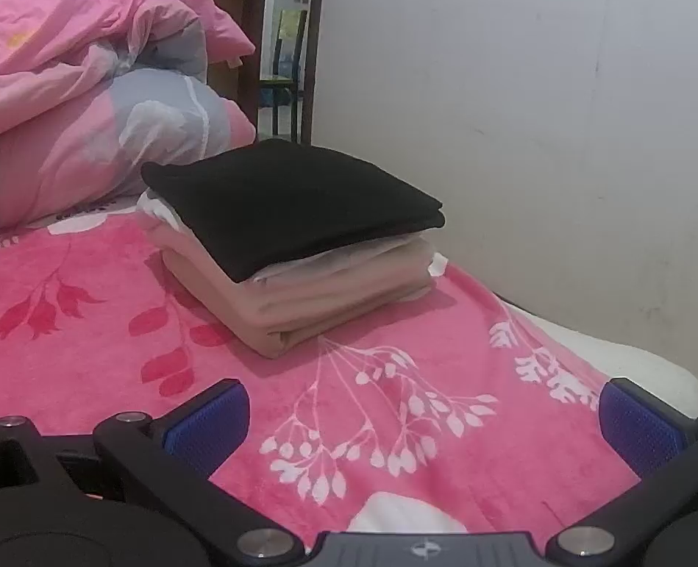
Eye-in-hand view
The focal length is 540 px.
Question: I'd like the distance from the camera to point column 536, row 106. Answer in centimeters. Reply in plain English.
Answer: 131.3 cm from the camera.

Question: What's the length of the vector from point column 343, row 401 to point column 417, row 486? Answer in centimeters. Reply in plain English.
Answer: Around 11.1 cm.

Question: Need depth of point column 357, row 204 from the camera. Answer in centimeters. Reply in plain English.
Answer: About 51.1 cm.

